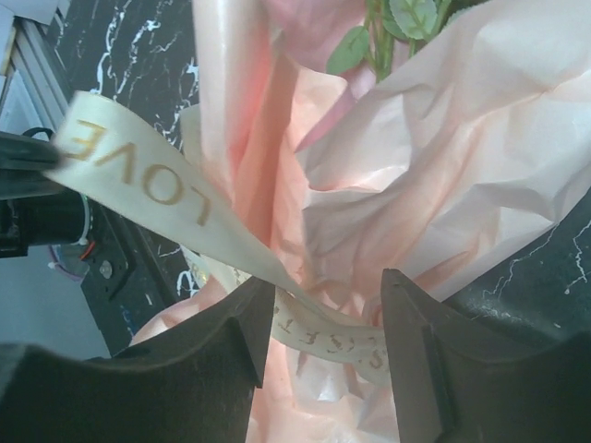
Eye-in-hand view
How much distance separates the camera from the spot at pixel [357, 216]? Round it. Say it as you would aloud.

Fifteen centimetres

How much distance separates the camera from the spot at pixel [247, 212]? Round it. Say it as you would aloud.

Eighteen centimetres

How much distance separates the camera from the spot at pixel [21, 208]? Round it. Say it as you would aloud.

Forty-one centimetres

